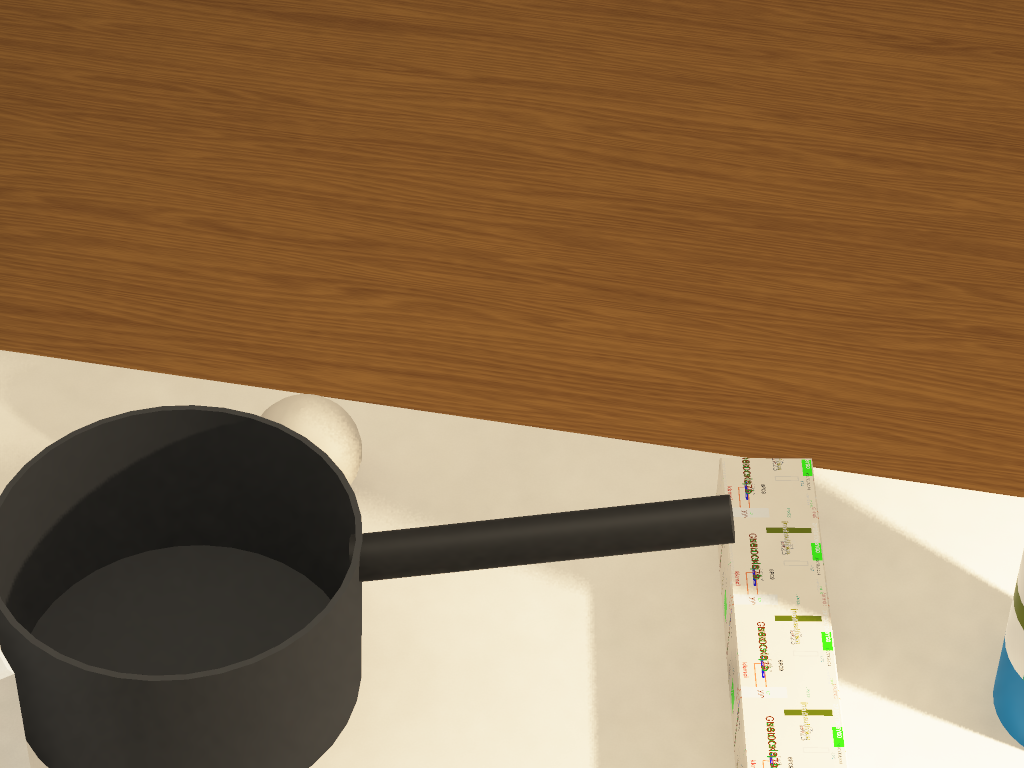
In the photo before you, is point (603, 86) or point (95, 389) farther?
point (603, 86)

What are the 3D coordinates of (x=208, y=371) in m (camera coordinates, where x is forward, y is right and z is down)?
(2.471, -0.282, -0.012)

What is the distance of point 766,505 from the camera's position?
51.05 inches

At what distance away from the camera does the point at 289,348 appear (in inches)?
98.25

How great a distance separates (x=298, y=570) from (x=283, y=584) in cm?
1.1

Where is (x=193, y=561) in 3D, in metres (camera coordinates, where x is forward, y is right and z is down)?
(1.310, -0.157, 0.087)

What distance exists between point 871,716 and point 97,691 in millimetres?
364

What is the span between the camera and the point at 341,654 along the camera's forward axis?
3.939 ft

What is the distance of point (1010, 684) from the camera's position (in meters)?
1.230

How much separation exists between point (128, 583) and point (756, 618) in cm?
30.7

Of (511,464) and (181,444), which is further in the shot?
(511,464)

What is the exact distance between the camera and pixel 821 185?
2.685m

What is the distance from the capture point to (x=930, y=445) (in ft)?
7.928

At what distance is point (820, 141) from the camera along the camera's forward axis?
273.7 cm

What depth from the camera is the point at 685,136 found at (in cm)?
273.9

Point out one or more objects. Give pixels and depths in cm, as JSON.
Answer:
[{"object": "pot", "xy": [228, 583], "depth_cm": 130.0}]

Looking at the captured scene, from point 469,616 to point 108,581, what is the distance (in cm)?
17.7

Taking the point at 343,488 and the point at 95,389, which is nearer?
the point at 343,488
